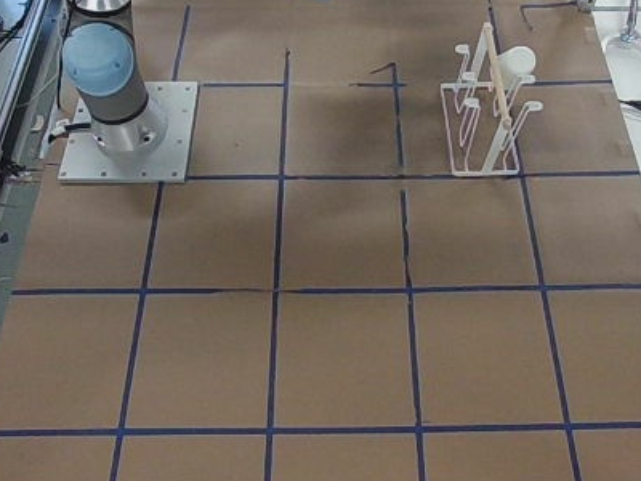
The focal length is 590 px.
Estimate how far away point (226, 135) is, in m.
1.23
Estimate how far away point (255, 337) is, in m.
1.02
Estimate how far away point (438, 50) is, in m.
1.34
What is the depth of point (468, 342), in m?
1.01
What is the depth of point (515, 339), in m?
1.01
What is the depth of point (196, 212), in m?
1.15
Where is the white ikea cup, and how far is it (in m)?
(516, 64), 1.126 m
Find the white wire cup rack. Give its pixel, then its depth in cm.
(478, 146), 119.7 cm
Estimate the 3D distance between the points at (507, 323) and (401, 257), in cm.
21.7
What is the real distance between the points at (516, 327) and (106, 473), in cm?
70.7
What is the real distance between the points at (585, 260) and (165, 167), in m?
0.82
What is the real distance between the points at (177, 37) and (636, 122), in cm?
106.6
